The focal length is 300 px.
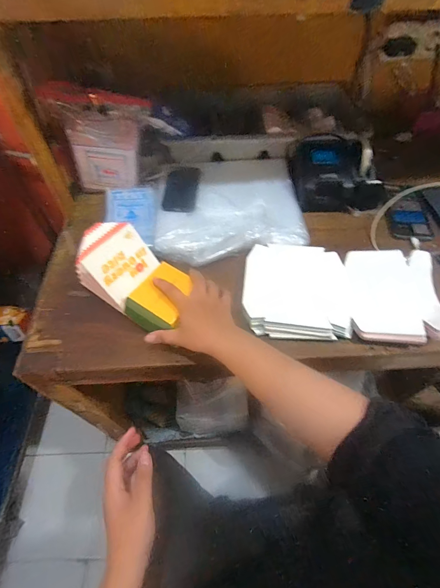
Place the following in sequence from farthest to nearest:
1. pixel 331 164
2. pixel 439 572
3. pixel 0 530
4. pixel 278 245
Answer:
pixel 0 530 → pixel 331 164 → pixel 278 245 → pixel 439 572

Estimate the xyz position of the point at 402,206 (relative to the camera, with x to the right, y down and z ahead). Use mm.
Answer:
(395, -190, 660)

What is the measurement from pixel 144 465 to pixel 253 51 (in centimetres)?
81.8

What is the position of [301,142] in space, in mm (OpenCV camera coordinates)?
(186, -344, 693)

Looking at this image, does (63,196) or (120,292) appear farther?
(63,196)

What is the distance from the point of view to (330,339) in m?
0.485

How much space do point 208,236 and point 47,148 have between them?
34.8 cm

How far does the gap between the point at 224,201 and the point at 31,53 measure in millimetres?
405

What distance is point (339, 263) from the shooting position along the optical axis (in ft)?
1.863

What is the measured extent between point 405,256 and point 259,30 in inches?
22.29

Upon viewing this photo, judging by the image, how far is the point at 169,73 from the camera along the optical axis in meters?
0.648

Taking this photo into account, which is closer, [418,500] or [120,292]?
[418,500]

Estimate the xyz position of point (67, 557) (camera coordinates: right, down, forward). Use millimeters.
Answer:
(-514, 882, 1024)

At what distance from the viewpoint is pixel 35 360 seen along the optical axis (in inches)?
19.22

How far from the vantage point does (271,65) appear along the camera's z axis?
27.08 inches

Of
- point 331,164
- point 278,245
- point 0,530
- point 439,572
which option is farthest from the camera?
point 0,530

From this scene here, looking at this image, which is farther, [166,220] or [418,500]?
[166,220]

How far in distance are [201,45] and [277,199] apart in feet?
1.170

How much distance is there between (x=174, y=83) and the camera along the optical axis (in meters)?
0.661

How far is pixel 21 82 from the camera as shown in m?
0.493

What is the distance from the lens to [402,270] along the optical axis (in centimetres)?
53.7

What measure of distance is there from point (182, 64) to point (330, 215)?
1.485 feet

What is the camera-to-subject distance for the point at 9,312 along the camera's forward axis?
1153 mm
